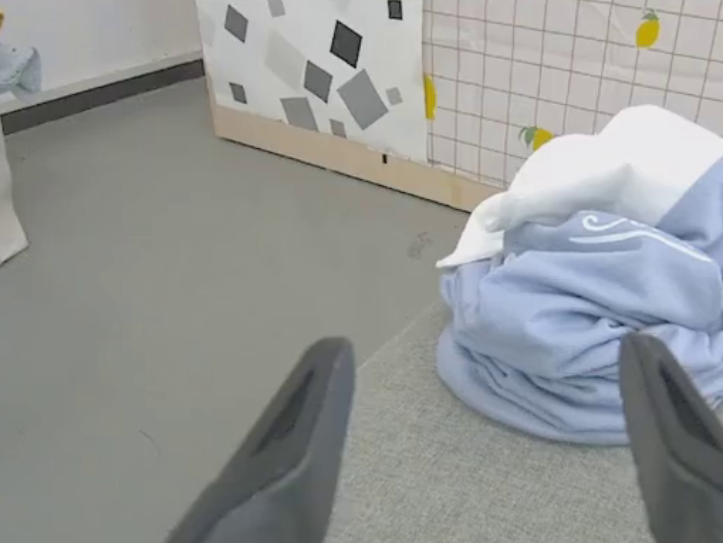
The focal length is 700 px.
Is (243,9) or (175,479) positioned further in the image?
(243,9)

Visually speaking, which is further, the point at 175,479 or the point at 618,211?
the point at 175,479

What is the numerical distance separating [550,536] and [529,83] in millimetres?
950

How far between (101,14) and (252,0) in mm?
615

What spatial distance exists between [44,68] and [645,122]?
5.697ft

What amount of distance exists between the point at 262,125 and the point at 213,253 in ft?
1.282

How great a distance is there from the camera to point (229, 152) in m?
1.637

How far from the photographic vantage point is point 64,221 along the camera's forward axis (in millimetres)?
1397

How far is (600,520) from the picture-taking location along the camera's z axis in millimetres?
254

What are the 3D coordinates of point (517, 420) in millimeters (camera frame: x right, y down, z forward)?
(70, 66, 302)

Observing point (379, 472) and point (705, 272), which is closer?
point (705, 272)

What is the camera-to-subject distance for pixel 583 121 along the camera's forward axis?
1.058m

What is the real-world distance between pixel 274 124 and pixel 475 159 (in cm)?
47.8

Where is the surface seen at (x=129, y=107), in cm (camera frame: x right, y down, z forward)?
(-60.3, -43.4, 195.6)

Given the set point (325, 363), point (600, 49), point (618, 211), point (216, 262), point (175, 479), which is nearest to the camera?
point (325, 363)

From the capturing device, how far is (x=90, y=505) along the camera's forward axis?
0.796m

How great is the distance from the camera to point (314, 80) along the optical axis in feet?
4.492

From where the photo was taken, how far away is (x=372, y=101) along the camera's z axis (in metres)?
1.306

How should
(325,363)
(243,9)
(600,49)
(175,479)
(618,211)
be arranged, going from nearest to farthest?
(325,363) < (618,211) < (175,479) < (600,49) < (243,9)

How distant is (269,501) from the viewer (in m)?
0.083

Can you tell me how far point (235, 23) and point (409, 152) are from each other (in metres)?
0.444

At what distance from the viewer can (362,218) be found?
132.5 cm

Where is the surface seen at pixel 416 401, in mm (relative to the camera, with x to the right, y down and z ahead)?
(27, 64, 339)
